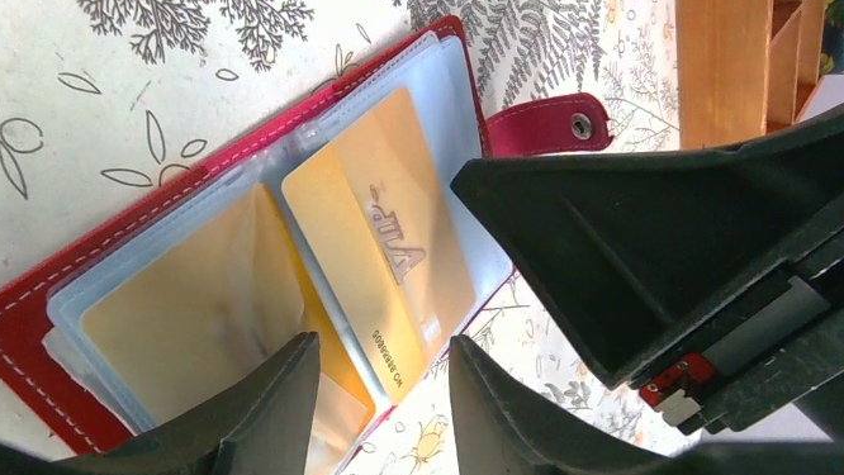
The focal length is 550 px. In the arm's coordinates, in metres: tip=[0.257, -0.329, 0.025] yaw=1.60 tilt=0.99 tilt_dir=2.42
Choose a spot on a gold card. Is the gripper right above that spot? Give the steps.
Gold card: at (364, 200)
Where the gripper would land: (354, 335)
Offset right in the image ≈ 0.004 m
Offset up in the image ≈ 0.039 m
Image right, in the arm's axes = (cos(yaw), sin(yaw)) = (cos(1.60), sin(1.60)) = (-0.029, 1.000)
Image up, in the arm's axes = (-sin(yaw), cos(yaw)) = (-1.000, -0.029)
Move = offset right · image right + offset up · image up = 0.004 · (-0.029, 1.000) + 0.039 · (-1.000, -0.029) = (-0.039, 0.003) m
Target = tip + move = (0.257, -0.329) + (-0.039, 0.003) = (0.218, -0.326) m
Length of the move = √((-0.039)² + 0.003²) = 0.039 m
Lined up (within 0.02 m)? 0.039 ≥ 0.02, so no
